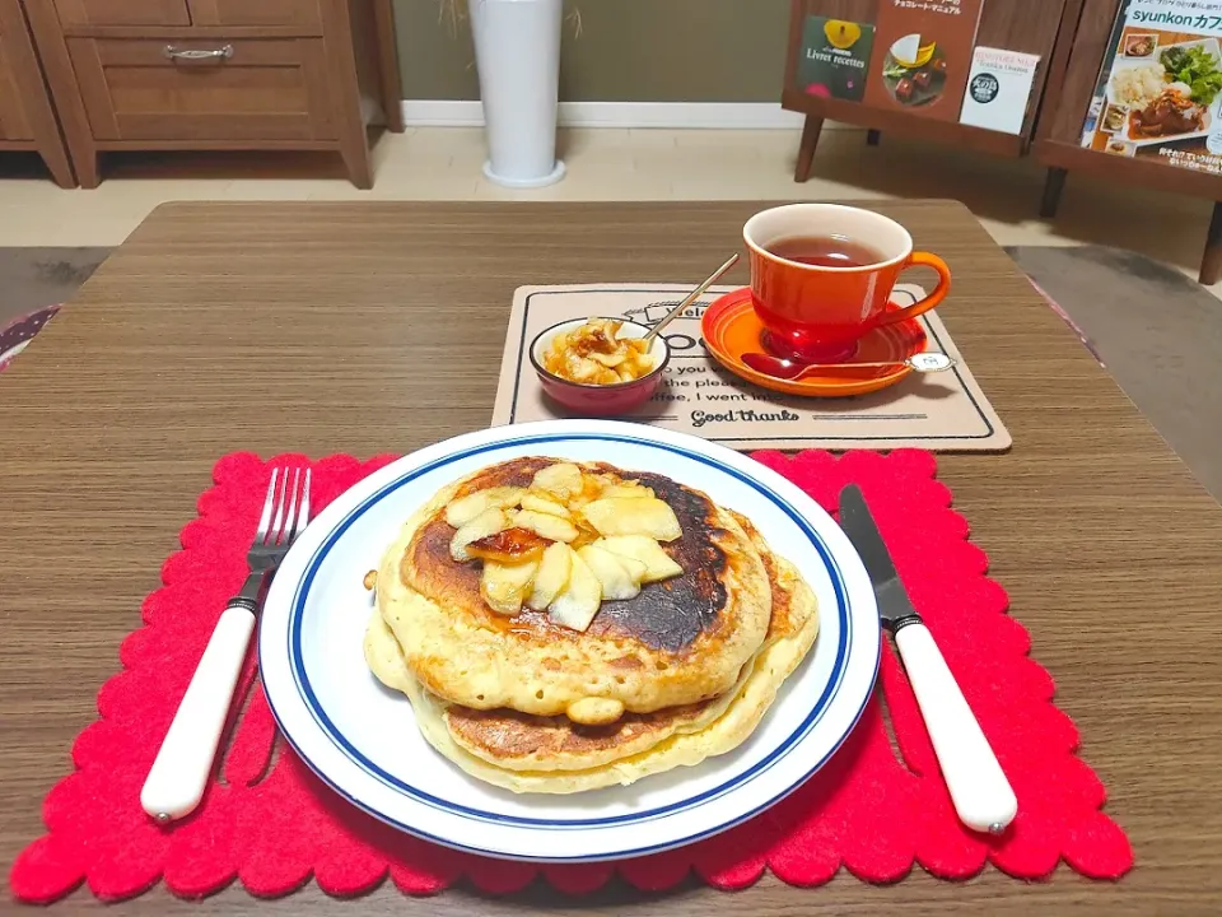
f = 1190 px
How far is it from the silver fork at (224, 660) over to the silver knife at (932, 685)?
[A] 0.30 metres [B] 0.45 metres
A
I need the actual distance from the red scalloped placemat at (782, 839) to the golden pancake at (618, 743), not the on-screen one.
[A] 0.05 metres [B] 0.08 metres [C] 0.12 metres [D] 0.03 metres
B
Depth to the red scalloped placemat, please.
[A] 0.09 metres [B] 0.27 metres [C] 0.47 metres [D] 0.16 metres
C
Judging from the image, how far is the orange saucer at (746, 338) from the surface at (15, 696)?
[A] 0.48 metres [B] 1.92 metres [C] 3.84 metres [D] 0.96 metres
A
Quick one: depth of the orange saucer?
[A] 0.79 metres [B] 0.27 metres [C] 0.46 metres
A
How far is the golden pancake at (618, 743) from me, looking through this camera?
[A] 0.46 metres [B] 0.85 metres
A
